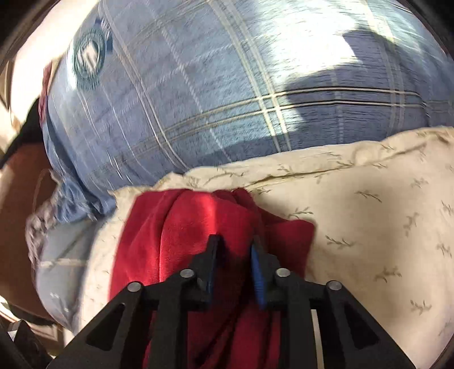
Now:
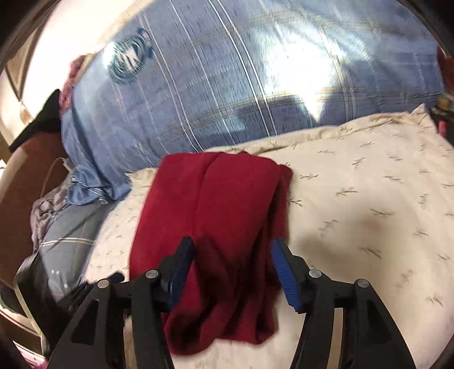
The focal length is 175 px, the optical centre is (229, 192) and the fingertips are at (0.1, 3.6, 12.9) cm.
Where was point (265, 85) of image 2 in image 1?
[273, 75]
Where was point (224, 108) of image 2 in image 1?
[210, 112]
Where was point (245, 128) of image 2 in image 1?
[244, 140]
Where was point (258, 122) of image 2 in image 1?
[263, 132]
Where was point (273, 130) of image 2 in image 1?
[285, 144]
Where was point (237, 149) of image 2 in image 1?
[233, 173]
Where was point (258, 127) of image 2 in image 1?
[263, 138]
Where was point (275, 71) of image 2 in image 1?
[289, 54]
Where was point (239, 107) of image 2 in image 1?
[234, 111]
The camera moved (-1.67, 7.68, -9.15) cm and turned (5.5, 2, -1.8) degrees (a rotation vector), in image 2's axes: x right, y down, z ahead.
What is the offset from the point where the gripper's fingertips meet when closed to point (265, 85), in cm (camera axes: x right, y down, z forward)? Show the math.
In image 1: (273, 75)
Lens distortion: too large to triangulate
Estimated depth ≈ 25.2 cm
Right of the camera ≈ 6.1 cm
Down from the camera ≈ -18.2 cm
From the fingertips = (right, down, depth) - fingertips = (6.1, -18.2, 25.2) - (0.1, 3.6, 12.9) = (6.0, -21.8, 12.3) cm
Is that point where the fingertips would close? no
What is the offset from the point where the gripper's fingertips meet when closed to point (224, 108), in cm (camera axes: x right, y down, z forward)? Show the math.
In image 1: (210, 112)
Lens distortion: too large to triangulate
Estimated depth ≈ 29.4 cm
Right of the camera ≈ -1.0 cm
Down from the camera ≈ -15.5 cm
From the fingertips = (right, down, depth) - fingertips = (-1.0, -15.5, 29.4) - (0.1, 3.6, 12.9) = (-1.1, -19.1, 16.5) cm
Is that point where the fingertips would close? no
